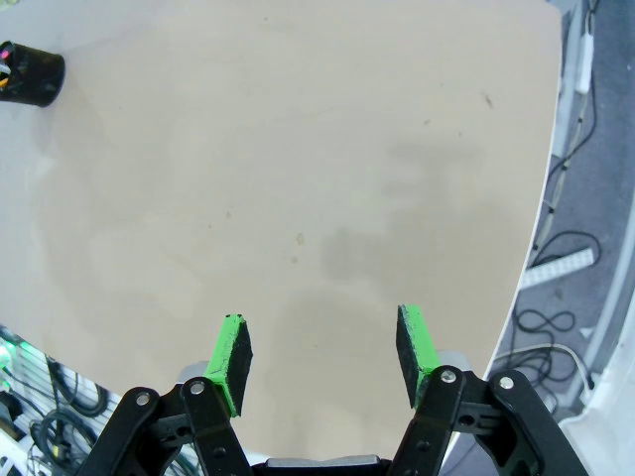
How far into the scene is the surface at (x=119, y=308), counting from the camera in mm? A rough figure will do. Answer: Roughly 403 millimeters.
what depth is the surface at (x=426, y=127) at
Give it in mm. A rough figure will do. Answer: Roughly 311 millimeters.
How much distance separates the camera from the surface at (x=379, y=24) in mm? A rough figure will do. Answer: Roughly 299 millimeters.
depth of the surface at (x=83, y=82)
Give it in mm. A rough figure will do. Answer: Roughly 361 millimeters.
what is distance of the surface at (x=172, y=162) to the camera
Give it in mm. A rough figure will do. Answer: Roughly 358 millimeters.
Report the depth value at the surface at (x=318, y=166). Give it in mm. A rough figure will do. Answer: Roughly 334 millimeters.
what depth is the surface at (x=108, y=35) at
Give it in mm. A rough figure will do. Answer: Roughly 345 millimeters.
